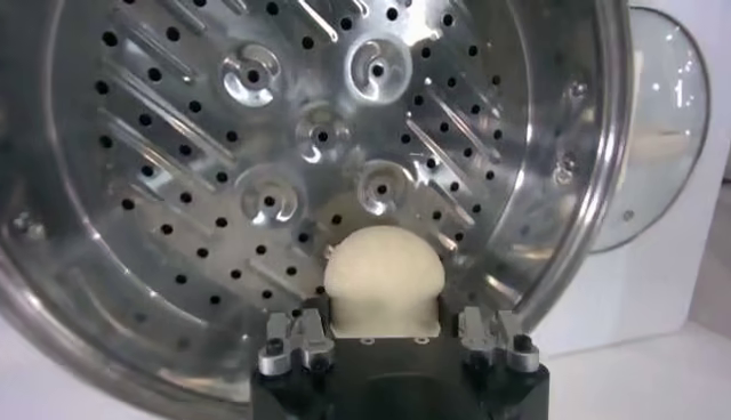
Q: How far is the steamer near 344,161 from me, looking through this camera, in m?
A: Approx. 0.23 metres.
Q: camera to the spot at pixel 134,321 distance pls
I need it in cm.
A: Approx. 21 centimetres.
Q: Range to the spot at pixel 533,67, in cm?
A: Approx. 23 centimetres.
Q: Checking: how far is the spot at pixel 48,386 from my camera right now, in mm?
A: Approx. 373 millimetres.
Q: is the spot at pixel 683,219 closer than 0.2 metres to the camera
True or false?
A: False.
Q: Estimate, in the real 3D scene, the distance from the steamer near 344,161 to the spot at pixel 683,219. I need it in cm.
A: Approx. 53 centimetres.
